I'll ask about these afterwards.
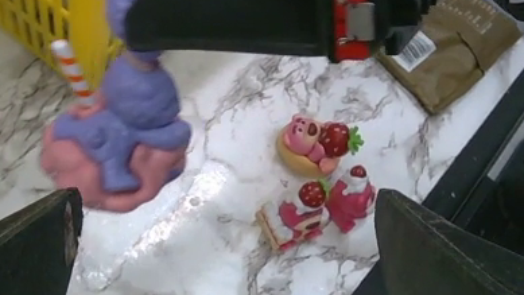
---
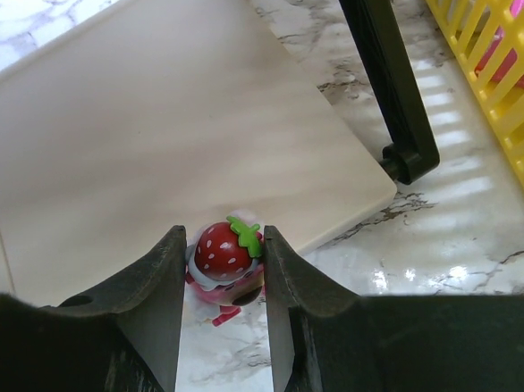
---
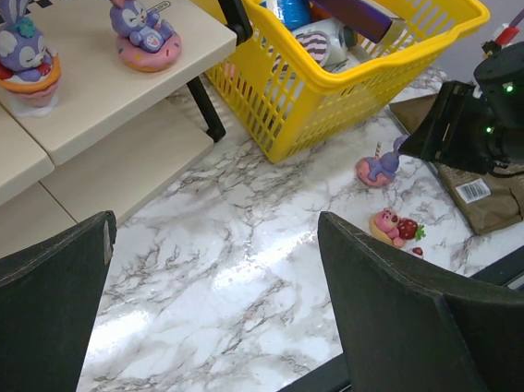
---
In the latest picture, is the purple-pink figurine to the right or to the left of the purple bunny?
right
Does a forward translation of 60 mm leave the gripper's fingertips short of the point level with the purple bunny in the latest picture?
yes
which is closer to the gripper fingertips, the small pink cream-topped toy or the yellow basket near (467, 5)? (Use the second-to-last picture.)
the small pink cream-topped toy
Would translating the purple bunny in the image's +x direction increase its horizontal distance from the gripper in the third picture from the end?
no
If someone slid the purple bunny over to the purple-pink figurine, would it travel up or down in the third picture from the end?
down
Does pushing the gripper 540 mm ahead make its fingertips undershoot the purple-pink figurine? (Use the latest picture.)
no
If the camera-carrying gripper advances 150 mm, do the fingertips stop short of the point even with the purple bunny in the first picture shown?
no
